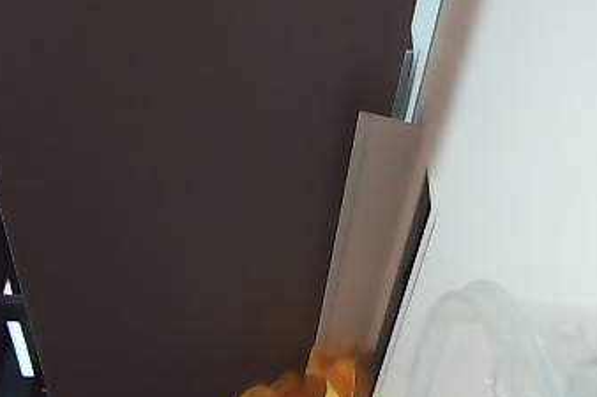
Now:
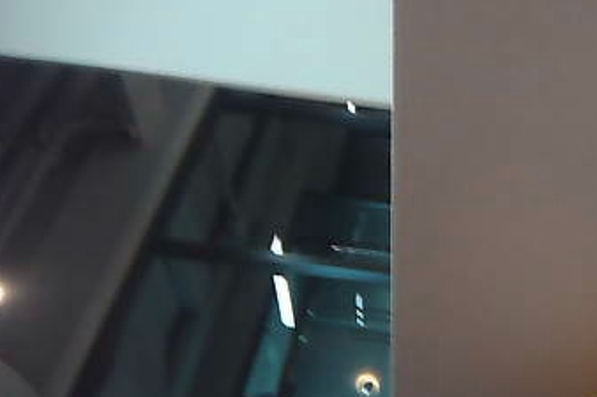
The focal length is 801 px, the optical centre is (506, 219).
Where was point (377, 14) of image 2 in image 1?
hidden
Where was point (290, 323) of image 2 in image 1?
[29, 373]
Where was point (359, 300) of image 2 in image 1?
hidden
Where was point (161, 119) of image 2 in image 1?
out of view
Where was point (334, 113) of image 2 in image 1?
hidden
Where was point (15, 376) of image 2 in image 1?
out of view
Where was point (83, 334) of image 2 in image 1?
out of view
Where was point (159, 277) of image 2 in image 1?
out of view
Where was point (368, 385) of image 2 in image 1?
out of view
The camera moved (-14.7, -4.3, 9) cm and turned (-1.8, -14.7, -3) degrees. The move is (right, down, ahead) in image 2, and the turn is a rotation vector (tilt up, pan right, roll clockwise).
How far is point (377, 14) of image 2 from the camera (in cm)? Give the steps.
Same point in image 1: hidden, so can't triangulate
Estimated depth ≈ 199.3 cm
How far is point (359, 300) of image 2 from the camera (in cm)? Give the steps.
Same point in image 1: hidden, so can't triangulate
Estimated depth ≈ 565.9 cm
